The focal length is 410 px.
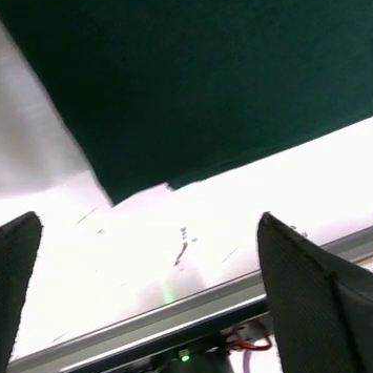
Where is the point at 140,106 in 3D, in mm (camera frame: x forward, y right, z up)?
(134, -15, 26)

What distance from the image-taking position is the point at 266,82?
0.141m

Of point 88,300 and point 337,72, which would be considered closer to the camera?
point 337,72

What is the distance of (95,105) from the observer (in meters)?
0.130

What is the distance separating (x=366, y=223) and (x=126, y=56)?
220mm

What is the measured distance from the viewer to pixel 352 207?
25.4 centimetres

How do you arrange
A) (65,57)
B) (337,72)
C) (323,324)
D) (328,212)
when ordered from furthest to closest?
(328,212), (337,72), (65,57), (323,324)

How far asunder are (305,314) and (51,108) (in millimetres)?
96

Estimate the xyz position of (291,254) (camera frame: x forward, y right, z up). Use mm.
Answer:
(112, 28, -18)

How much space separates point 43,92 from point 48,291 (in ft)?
0.461

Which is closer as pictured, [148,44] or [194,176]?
[148,44]

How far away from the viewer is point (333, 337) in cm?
8.6

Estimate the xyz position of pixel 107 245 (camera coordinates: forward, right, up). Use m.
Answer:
(0.207, -0.040, -0.030)

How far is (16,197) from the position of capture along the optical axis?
0.159 meters

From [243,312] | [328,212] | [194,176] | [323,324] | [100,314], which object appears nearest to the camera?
[323,324]

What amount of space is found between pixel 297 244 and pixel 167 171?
0.069 m

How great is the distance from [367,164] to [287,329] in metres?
0.131

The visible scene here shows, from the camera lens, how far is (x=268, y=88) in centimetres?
14.4

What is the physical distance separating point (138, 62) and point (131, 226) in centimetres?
9.9

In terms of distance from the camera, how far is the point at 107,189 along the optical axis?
16.8 centimetres

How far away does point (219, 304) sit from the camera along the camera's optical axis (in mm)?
318

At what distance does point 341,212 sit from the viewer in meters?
0.255

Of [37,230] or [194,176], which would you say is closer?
[37,230]
